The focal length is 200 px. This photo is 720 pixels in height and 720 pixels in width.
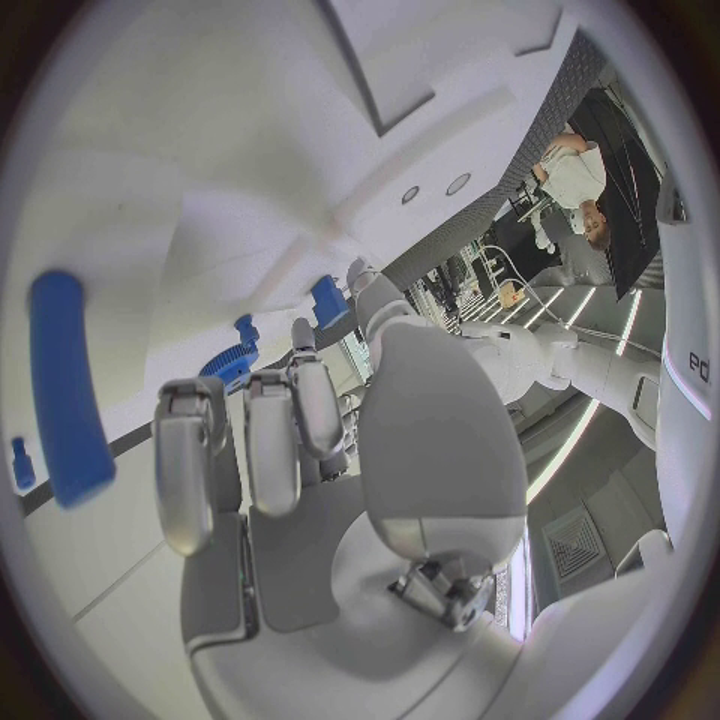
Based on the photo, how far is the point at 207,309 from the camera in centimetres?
9.4

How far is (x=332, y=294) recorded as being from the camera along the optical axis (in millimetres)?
144

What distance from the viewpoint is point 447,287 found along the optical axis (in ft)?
2.324

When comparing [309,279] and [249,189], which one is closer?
[249,189]

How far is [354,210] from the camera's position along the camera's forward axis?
0.101 metres

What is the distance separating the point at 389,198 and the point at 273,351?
0.230m

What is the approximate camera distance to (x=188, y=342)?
103 mm

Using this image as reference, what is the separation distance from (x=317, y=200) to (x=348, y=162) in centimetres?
2.0

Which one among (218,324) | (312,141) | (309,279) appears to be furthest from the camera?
(309,279)

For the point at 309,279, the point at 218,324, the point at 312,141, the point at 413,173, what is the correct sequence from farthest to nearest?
the point at 309,279 > the point at 218,324 > the point at 413,173 > the point at 312,141

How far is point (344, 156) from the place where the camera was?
0.209 feet

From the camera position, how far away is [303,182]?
66mm

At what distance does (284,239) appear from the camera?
9.0cm

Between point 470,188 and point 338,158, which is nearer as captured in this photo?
point 338,158

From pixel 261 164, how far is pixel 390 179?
0.067 metres

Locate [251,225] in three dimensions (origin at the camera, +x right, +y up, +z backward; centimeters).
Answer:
(-4.1, 4.3, -6.9)

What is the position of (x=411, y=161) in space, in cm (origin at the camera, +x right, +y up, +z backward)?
(2.9, 8.0, -8.1)

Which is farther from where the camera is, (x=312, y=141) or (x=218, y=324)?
(x=218, y=324)

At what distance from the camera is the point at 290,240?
0.094m

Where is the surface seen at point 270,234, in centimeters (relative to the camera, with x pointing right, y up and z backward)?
(-3.7, 4.6, -8.1)

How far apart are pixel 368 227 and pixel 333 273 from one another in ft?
0.142

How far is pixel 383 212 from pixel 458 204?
0.362 feet
